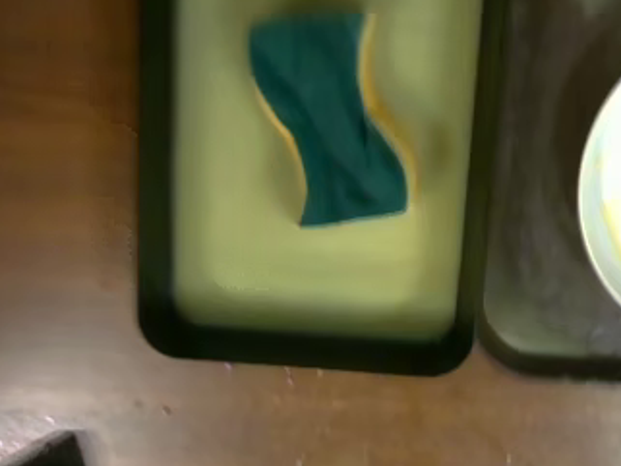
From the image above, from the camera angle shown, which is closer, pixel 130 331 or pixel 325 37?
pixel 325 37

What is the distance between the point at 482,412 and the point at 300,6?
0.880 feet

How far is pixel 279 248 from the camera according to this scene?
386 mm

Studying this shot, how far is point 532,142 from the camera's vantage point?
35.4cm

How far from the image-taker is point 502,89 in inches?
13.84

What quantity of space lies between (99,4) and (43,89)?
0.061 metres

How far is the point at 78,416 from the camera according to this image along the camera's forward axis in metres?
0.424

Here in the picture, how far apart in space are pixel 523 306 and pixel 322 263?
12.5cm

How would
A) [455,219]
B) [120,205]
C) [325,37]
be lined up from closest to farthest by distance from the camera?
[325,37]
[455,219]
[120,205]

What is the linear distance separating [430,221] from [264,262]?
0.339ft

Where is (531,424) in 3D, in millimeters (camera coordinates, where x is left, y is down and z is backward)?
(-140, 121, -381)

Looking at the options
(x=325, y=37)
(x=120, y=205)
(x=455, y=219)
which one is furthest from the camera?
(x=120, y=205)

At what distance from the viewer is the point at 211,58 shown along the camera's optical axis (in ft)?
1.224

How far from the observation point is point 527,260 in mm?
365

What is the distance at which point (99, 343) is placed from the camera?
16.31 inches

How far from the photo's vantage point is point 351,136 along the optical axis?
1.128 feet

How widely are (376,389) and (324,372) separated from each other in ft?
0.114

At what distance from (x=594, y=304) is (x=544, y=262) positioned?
0.136 ft

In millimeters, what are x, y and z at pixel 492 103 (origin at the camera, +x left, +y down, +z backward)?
(-105, -75, -352)

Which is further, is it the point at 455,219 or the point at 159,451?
the point at 159,451

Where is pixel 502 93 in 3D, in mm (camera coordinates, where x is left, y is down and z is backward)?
(-111, -81, -352)

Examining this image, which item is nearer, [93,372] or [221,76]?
[221,76]

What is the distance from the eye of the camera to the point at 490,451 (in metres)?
0.388
